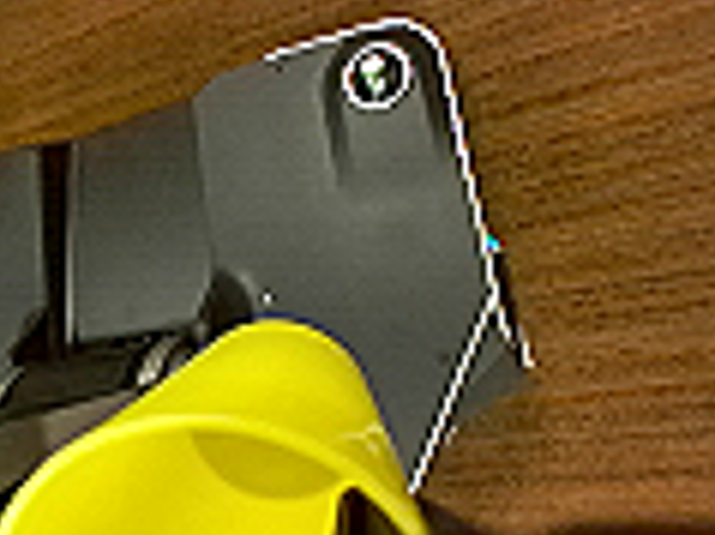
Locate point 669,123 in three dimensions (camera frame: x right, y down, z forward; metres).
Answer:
(0.347, -0.162, 0.650)

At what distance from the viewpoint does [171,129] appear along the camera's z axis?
55.2cm

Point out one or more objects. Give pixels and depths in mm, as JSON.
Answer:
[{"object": "plain yellow bowl", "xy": [231, 453], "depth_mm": 157}]

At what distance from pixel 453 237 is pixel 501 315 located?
0.224 feet

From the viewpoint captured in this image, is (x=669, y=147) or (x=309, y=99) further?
(x=669, y=147)

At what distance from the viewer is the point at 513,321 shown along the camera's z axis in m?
0.470

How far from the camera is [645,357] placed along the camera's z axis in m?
0.662

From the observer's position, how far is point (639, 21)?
2.047 ft

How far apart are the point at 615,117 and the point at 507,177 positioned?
0.477 ft

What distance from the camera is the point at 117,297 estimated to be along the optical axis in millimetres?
531

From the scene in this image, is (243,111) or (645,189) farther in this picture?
(645,189)

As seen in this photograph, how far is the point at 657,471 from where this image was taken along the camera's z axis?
2.184ft

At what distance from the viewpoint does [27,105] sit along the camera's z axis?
830mm

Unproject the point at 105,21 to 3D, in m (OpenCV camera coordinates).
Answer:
(-0.382, -0.375, 0.787)

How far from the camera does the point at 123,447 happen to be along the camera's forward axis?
0.123 meters

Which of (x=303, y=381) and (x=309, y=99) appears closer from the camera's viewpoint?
(x=303, y=381)

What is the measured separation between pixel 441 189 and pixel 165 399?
0.347 m

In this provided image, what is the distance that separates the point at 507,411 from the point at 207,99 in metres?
0.507
